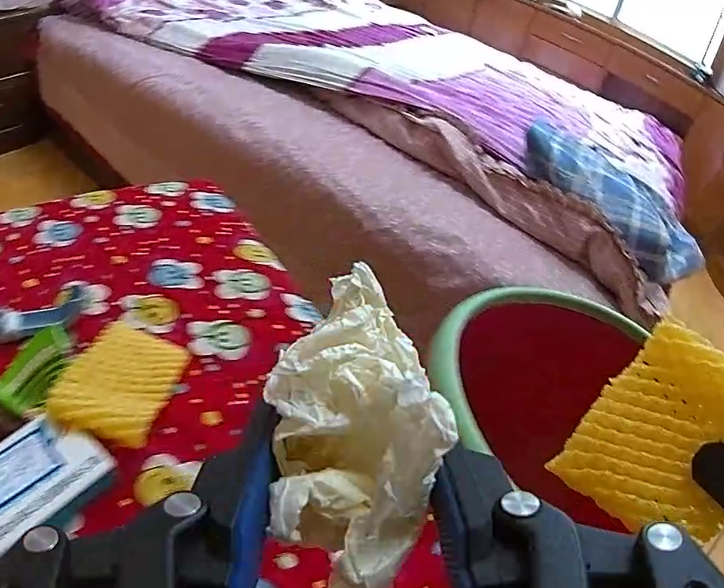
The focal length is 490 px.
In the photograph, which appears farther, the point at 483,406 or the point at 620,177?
the point at 620,177

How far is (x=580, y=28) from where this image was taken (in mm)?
2382

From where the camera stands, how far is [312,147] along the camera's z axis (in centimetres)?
82.8

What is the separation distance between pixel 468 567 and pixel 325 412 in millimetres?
44

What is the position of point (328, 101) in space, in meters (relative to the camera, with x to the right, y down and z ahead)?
(-0.071, -0.410, 0.980)

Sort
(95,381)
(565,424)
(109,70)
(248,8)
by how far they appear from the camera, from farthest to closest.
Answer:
(248,8)
(109,70)
(565,424)
(95,381)

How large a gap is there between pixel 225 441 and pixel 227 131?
0.74m

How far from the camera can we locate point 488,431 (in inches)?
18.94

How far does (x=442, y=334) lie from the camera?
0.33 meters

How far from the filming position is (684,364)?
164mm

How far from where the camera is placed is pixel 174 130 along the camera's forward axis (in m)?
0.93

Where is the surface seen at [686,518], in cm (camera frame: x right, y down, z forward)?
(12.7, 8.8, 14.5)

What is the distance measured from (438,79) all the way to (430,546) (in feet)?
4.06

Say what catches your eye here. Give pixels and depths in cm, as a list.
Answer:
- crumpled cream paper wad (357, 438): 9.7 cm

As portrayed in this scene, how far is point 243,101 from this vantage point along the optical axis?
922 millimetres

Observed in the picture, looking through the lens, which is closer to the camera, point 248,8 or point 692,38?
point 248,8

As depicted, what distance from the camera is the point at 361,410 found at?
9.8 centimetres

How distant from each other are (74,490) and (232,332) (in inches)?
6.03
